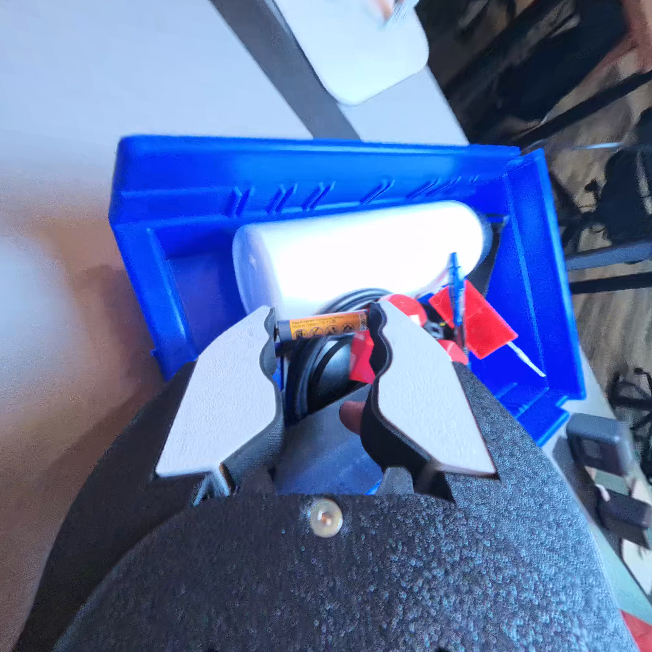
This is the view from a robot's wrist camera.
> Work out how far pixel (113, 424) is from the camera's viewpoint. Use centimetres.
16.3 cm
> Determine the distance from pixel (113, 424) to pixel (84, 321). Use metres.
0.063 m
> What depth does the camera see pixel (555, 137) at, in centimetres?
201.0 cm
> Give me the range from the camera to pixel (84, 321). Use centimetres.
15.8 cm
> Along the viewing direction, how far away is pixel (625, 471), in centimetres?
38.8 cm
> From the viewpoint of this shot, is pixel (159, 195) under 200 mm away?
yep
